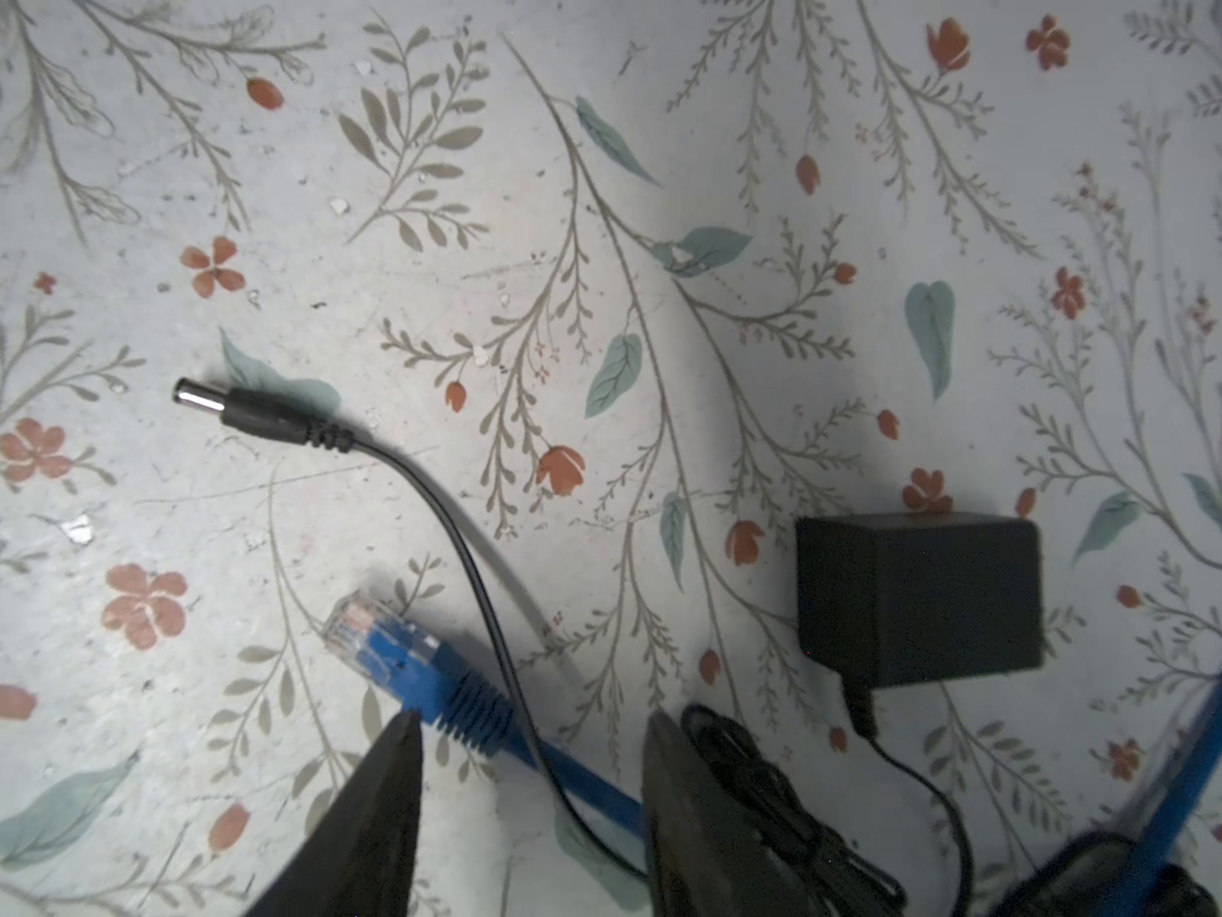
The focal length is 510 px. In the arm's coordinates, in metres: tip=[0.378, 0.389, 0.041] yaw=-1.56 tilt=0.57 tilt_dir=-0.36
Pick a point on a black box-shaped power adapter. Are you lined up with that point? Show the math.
Black box-shaped power adapter: at (919, 587)
Spot straight below the gripper: (506, 691)
Gap right in the picture ~ 0.093 m
Gap up in the picture ~ 0.021 m
Picture right, in the arm's axes = (cos(yaw), sin(yaw)) = (cos(-1.56), sin(-1.56)) = (0.011, -1.000)
Picture up, in the arm's axes = (-sin(yaw), cos(yaw)) = (1.000, 0.011)
Move = gap right * picture right + gap up * picture up = 0.093 * (0.011, -1.000) + 0.021 * (1.000, 0.011) = (0.022, -0.093) m
New position = tip + move = (0.378, 0.389) + (0.022, -0.093) = (0.400, 0.296) m
Distance to move = sqrt(0.022**2 + (-0.093)**2) = 0.096 m
Lined up (within 0.02 m)? 0.096 >= 0.02, so no
